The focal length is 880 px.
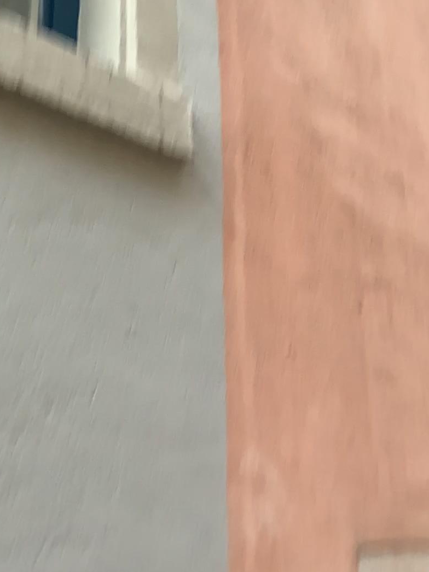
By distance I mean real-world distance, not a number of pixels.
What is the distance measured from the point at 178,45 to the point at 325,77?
63 centimetres

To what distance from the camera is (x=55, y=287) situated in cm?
157

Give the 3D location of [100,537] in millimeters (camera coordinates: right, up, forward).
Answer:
(-189, -418, 1526)

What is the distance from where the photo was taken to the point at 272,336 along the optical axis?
1964mm

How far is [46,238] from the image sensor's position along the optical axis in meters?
1.58

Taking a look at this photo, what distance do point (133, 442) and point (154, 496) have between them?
10 centimetres

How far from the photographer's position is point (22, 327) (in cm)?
150

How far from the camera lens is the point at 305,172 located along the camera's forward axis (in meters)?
2.23

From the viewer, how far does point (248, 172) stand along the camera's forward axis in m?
2.04

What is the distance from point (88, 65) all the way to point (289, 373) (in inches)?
31.3

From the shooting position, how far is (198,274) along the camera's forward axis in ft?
6.03

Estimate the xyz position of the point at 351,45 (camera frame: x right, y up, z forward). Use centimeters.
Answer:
(41, 73, 262)

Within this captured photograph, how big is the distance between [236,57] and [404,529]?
4.04 feet

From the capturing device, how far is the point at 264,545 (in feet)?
5.89

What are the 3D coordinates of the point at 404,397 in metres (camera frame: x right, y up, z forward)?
(0.50, -0.30, 2.35)

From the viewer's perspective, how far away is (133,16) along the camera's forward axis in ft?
6.23
